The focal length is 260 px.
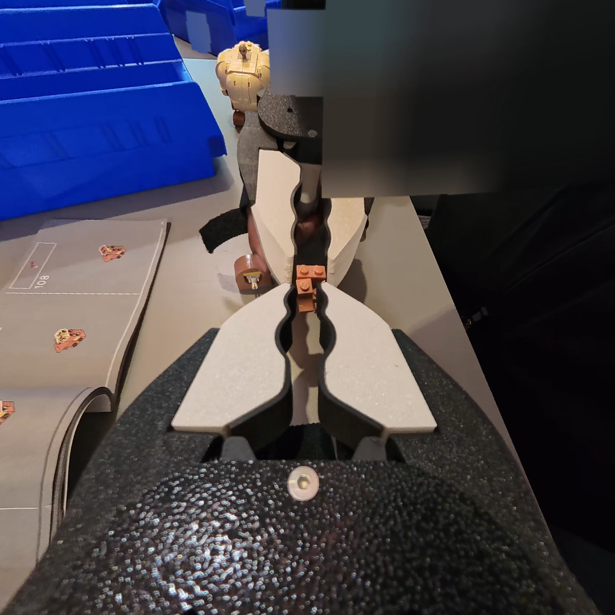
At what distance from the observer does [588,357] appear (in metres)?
0.17

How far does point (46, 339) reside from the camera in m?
0.21

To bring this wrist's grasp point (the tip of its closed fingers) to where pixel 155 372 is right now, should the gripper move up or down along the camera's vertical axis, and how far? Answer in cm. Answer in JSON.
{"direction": "down", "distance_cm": 6.3}

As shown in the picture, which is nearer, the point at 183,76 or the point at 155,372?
the point at 155,372

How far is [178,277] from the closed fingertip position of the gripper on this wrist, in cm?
16.8

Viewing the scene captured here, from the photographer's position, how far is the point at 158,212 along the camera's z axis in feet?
0.96

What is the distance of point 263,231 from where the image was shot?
0.490ft

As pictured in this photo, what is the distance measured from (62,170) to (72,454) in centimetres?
26.0

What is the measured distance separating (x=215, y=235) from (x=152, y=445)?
0.578 ft

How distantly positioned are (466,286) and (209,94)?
0.49m

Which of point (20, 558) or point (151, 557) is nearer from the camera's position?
point (151, 557)

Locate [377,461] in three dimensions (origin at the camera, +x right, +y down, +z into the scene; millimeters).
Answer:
(15, 33, 55)

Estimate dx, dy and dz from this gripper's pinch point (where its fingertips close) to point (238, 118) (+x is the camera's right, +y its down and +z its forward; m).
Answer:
(-0.100, -0.262, 0.231)

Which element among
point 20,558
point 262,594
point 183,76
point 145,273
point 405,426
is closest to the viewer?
point 262,594

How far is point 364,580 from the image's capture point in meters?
0.04

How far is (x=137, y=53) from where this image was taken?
0.34 meters

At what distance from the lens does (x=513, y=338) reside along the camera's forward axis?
22.2 centimetres

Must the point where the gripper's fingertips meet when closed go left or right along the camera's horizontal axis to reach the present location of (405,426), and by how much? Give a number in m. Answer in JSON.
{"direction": "right", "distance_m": 0.024}

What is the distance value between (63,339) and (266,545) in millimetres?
256

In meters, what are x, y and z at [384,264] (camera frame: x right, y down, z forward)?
(0.083, -0.046, 0.278)

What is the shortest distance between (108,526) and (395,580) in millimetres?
47

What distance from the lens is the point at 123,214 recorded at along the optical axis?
28.7 centimetres

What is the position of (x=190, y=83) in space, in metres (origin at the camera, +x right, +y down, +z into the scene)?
(-0.106, -0.202, 0.233)

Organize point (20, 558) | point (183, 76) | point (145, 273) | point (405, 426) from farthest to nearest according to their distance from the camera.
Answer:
point (183, 76), point (145, 273), point (20, 558), point (405, 426)

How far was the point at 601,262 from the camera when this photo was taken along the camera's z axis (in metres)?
0.16

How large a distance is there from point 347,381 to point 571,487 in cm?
25.7

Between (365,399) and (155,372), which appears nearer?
(365,399)
